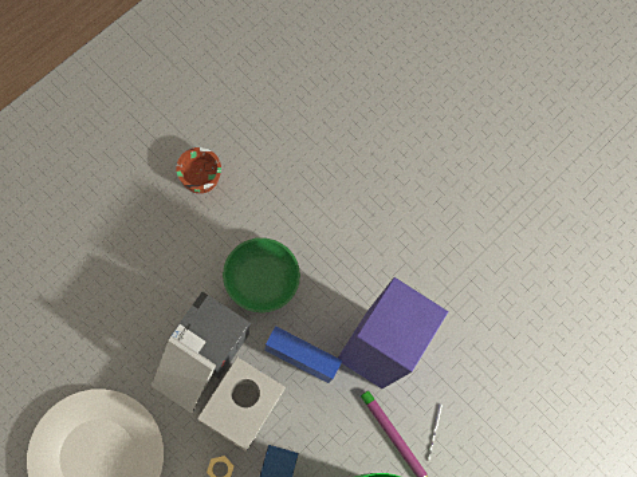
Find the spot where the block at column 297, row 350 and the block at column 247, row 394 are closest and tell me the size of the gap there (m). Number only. 0.030
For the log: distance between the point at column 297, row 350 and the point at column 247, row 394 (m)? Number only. 0.072
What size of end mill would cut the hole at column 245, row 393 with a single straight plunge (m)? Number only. 0.029
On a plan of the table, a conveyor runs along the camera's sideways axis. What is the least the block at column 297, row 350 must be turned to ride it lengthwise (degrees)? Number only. 27
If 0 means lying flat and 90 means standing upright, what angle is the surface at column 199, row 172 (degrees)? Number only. 0
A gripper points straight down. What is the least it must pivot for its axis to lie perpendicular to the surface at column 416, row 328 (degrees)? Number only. 0
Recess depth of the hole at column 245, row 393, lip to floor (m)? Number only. 0.047
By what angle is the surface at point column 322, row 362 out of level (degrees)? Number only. 1
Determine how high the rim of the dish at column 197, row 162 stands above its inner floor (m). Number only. 0.020
